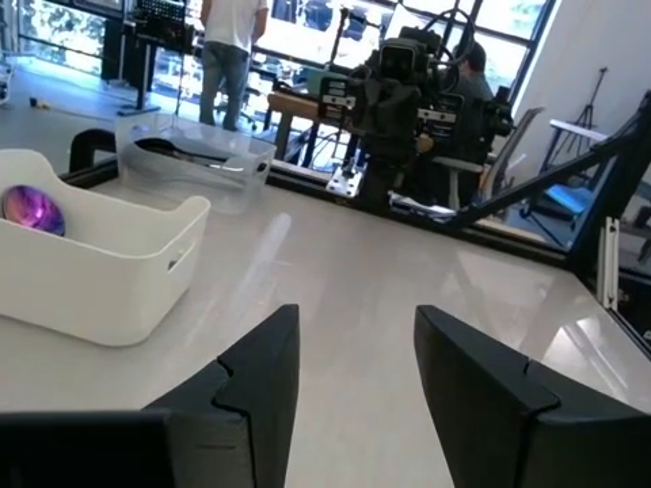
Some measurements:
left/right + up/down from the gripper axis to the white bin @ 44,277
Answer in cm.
left 19.2; down 6.1

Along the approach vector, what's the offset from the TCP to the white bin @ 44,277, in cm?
16.9

